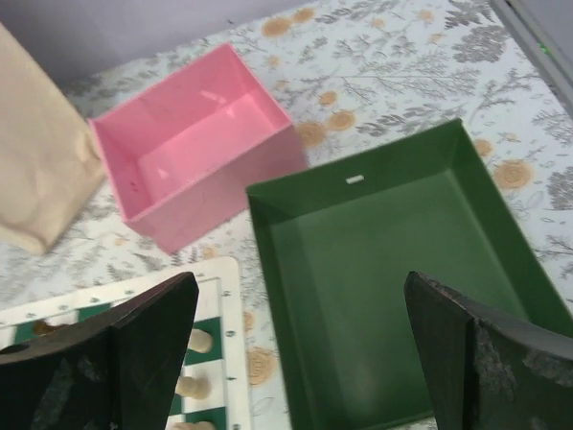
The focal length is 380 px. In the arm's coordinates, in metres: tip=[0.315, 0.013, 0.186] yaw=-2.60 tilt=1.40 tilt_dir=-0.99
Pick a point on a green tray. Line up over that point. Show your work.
Green tray: at (395, 270)
Spot straight below the gripper: (354, 366)
Error right in the picture ≈ 0.040 m
Error up in the picture ≈ 0.075 m
Picture right, in the arm's axes = (cos(yaw), sin(yaw)) = (cos(-2.60), sin(-2.60)) = (-0.857, -0.516)
Picture up, in the arm's axes = (-sin(yaw), cos(yaw)) = (0.516, -0.857)
Move = error right × picture right + error up × picture up = 0.040 × (-0.857, -0.516) + 0.075 × (0.516, -0.857) = (0.004, -0.085) m
Goal = tip + move = (0.315, 0.013) + (0.004, -0.085) = (0.319, -0.072) m
Length of the move = √(0.004² + (-0.085)²) = 0.085 m
Lined up already (within 0.02 m)? 0.085 ≥ 0.02, so no
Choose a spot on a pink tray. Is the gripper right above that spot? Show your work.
Pink tray: at (194, 144)
Spot straight below the gripper: (354, 366)
Error right in the picture ≈ -0.163 m
Error up in the picture ≈ 0.250 m
Picture right, in the arm's axes = (cos(yaw), sin(yaw)) = (cos(-2.60), sin(-2.60)) = (-0.857, -0.516)
Picture up, in the arm's axes = (-sin(yaw), cos(yaw)) = (0.516, -0.857)
Move = error right × picture right + error up × picture up = -0.163 × (-0.857, -0.516) + 0.250 × (0.516, -0.857) = (0.269, -0.130) m
Goal = tip + move = (0.315, 0.013) + (0.269, -0.130) = (0.584, -0.117) m
Length of the move = √(0.269² + (-0.130)²) = 0.299 m
Lined up (within 0.02 m)? 0.299 ≥ 0.02, so no
